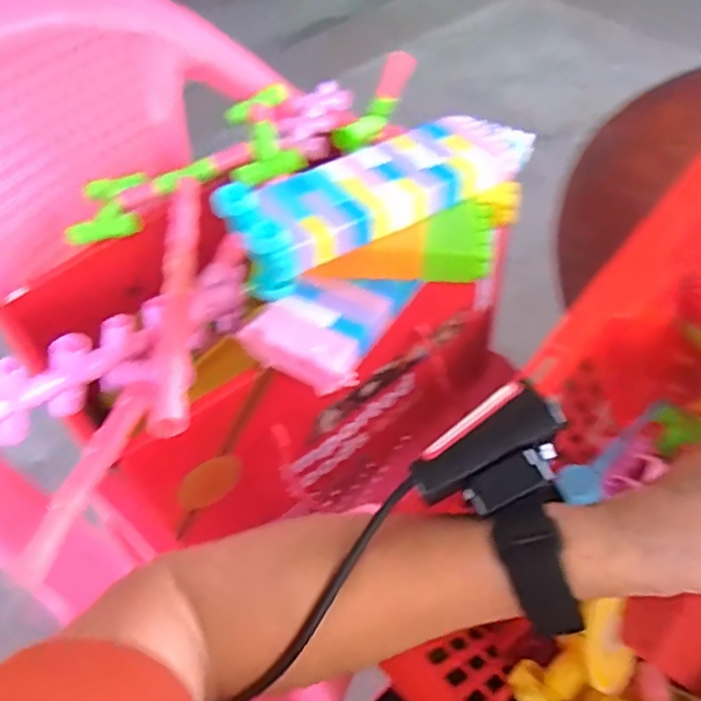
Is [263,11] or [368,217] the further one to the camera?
[263,11]

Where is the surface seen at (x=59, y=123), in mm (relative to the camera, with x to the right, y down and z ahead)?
(-277, -216, 593)

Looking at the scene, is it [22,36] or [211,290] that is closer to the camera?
[211,290]

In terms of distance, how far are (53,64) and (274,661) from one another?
1.844ft

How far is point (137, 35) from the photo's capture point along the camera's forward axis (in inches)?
24.24

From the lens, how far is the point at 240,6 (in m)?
2.049

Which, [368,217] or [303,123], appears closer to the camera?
[368,217]

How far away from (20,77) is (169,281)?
27.6 centimetres

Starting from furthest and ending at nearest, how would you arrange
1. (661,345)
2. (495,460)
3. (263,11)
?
(263,11)
(661,345)
(495,460)

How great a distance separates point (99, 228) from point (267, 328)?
236 millimetres

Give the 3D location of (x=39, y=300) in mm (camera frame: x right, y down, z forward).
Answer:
(-260, -42, 521)

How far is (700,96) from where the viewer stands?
0.704m

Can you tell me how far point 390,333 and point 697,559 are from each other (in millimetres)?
315

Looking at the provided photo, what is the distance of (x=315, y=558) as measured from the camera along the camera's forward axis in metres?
0.279

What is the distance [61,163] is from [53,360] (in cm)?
28.9

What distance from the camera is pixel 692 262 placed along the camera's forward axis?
1.232 feet

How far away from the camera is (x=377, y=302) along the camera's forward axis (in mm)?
430

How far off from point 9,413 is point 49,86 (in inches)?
13.84

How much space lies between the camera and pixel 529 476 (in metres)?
0.261

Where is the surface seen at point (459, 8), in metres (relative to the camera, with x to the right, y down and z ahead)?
(0.318, -0.998, 1.817)

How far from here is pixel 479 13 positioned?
5.935 feet

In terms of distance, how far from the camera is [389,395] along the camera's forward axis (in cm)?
54.8

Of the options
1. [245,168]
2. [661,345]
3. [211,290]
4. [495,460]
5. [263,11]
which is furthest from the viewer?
[263,11]
